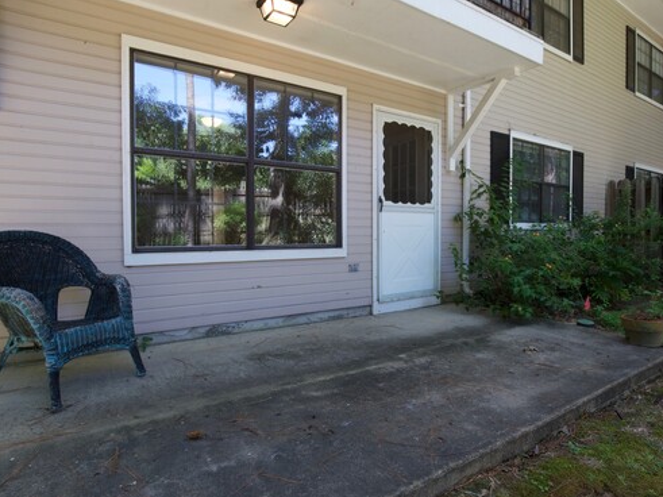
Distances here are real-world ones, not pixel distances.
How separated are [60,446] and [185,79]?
115 inches

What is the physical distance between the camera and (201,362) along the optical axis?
10.6 ft

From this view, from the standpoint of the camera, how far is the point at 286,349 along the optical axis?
3.54 metres

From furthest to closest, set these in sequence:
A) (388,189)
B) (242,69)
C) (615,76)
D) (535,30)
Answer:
(615,76)
(535,30)
(388,189)
(242,69)

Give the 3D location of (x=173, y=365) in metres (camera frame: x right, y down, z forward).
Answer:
(-1.11, 0.83, 3.18)

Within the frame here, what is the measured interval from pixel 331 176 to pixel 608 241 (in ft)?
14.0

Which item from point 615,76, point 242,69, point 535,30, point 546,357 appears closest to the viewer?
point 546,357

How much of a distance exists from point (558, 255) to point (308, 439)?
3903 millimetres

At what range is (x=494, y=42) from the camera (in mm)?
3978

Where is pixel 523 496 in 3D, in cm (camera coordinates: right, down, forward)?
(82, 105, 175)

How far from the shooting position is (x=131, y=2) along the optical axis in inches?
139

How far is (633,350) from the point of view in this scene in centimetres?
337

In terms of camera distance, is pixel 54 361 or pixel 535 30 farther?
pixel 535 30

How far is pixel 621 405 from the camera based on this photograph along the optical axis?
2617 millimetres

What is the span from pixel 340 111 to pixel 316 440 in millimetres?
3458

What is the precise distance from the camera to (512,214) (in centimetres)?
558

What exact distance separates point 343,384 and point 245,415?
68cm

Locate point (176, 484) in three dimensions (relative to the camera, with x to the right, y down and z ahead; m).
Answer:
(-0.60, 0.92, 1.75)

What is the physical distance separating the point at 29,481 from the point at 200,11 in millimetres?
3416

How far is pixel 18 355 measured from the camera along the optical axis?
3.31 meters

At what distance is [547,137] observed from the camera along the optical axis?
6636 mm

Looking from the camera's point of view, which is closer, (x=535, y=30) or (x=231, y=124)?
(x=231, y=124)

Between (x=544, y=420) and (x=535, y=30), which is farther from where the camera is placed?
(x=535, y=30)
